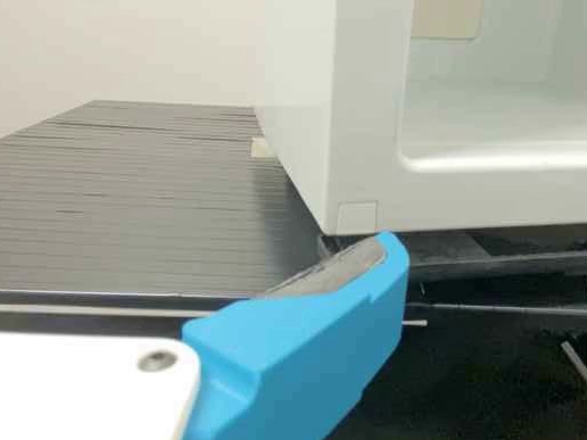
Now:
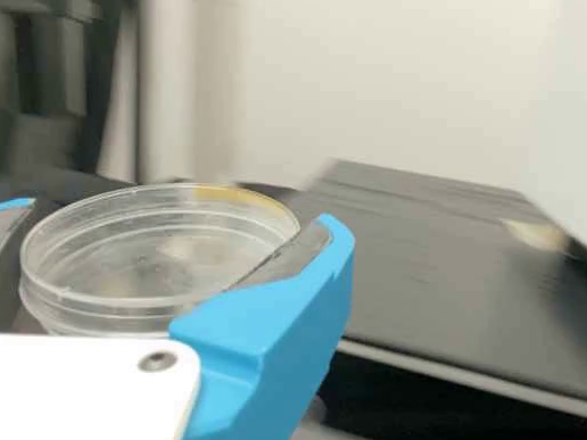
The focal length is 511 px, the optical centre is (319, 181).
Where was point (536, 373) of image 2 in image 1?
[134, 291]
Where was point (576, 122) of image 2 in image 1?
[259, 11]
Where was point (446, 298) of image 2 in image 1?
[93, 226]
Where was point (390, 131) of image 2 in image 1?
[177, 65]
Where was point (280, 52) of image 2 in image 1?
out of view
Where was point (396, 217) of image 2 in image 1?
[115, 150]
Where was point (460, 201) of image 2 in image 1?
[216, 126]
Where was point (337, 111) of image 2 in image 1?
[113, 50]
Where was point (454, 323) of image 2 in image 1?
[75, 253]
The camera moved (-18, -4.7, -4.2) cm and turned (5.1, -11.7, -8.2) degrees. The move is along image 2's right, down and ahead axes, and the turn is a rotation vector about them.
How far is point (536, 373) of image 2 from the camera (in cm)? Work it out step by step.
Same point in image 1: (134, 291)
Lens distortion: small
Corrected for the turn = (134, 291) rotated by (-5.1, 11.7, 8.2) degrees = (226, 313)
Parallax in x = 226 - 536 = -310 px
Pixels from centre = 226 - 319 = -93 px
Depth = (focal length · move right - pixels from centre · move ahead) / parallax = (511 · (-18) - (-93) · (-4.2)) / (-310) = (-9198 - 390.6) / (-310) = -9588.6 / (-310) = 30.9 cm
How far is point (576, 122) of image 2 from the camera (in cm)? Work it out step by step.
Same point in image 1: (259, 11)
Lens distortion: small
Corrected for the turn = (259, 11) rotated by (-5.1, 11.7, 8.2) degrees = (385, 61)
Parallax in x = 385 - 576 = -191 px
Pixels from centre = 385 - 319 = 66 px
Depth = (focal length · move right - pixels from centre · move ahead) / parallax = (511 · (-18) - 66 · (-4.2)) / (-191) = (-9198 - (-277.2)) / (-191) = -8920.8 / (-191) = 46.7 cm
